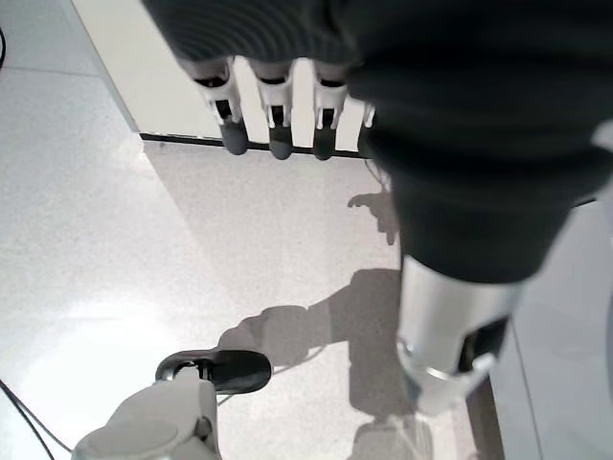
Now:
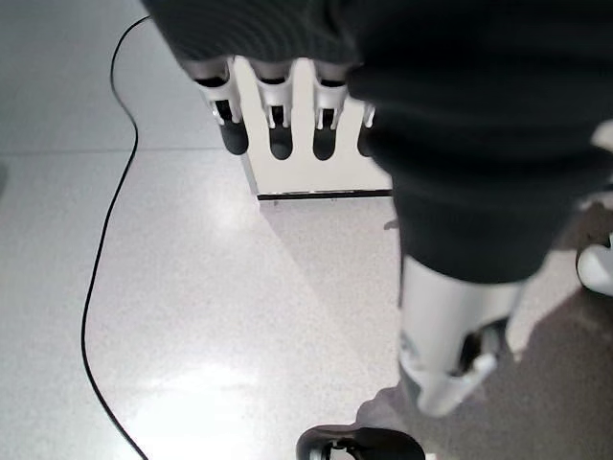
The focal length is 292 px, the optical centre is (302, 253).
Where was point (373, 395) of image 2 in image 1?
[236, 324]
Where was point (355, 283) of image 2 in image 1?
[234, 229]
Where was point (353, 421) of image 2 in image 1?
[215, 345]
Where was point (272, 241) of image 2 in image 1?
[153, 182]
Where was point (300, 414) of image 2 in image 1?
[165, 341]
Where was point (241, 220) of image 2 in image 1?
[121, 158]
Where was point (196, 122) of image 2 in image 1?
[78, 44]
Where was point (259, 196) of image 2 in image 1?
[142, 136]
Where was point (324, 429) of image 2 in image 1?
[186, 353]
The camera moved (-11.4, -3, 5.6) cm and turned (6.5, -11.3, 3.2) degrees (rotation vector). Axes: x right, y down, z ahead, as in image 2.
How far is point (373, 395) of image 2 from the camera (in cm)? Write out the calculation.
In image 1: (236, 324)
Lens distortion: small
With the camera's turn undone = (236, 324) rotated by (-6.5, 11.3, -3.2) degrees = (298, 360)
Disparity in x = 298 - 373 = -75 px
Pixels from centre = 298 - 302 = -4 px
Depth = (focal length * move right - pixels from centre * move ahead) / disparity = (292 * (-11.4) - (-4) * 5.6) / (-75) = (-3328.8 - (-22.4)) / (-75) = -3306.4 / (-75) = 44.1 cm
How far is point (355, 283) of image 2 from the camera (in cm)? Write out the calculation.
In image 1: (234, 229)
Lens distortion: small
With the camera's turn undone = (234, 229) rotated by (-6.5, 11.3, -3.2) degrees = (293, 265)
Disparity in x = 293 - 355 = -62 px
Pixels from centre = 293 - 302 = -9 px
Depth = (focal length * move right - pixels from centre * move ahead) / disparity = (292 * (-11.4) - (-9) * 5.6) / (-62) = (-3328.8 - (-50.4)) / (-62) = -3278.4 / (-62) = 52.9 cm
